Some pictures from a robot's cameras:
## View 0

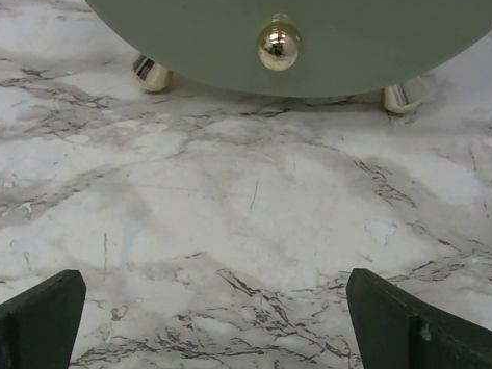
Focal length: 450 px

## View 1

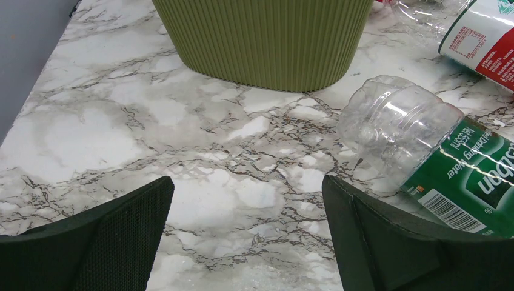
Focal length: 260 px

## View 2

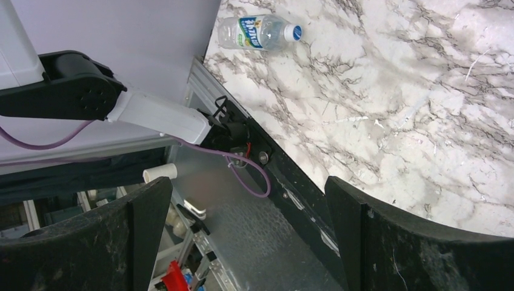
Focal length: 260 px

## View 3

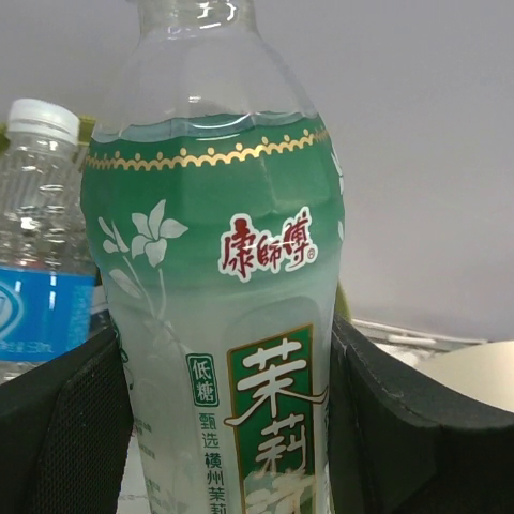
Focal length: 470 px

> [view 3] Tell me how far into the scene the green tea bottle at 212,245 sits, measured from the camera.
0.087 meters
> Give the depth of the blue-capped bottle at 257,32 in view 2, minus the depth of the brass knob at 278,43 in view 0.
0.271 meters
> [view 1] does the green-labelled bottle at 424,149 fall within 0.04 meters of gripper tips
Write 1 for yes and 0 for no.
0
